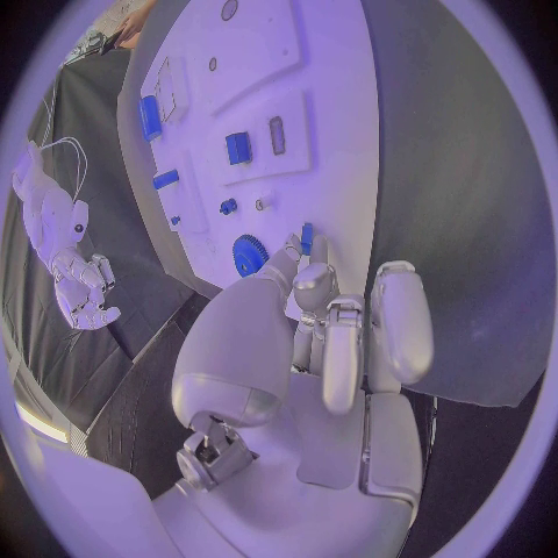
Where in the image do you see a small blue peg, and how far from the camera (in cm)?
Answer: (307, 236), 13.6 centimetres
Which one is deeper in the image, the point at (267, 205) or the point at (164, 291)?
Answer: The point at (164, 291) is more distant.
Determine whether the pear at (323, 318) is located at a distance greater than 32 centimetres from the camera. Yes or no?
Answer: I can't tell, because I don't see any pear.
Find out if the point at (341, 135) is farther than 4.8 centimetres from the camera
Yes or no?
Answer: yes
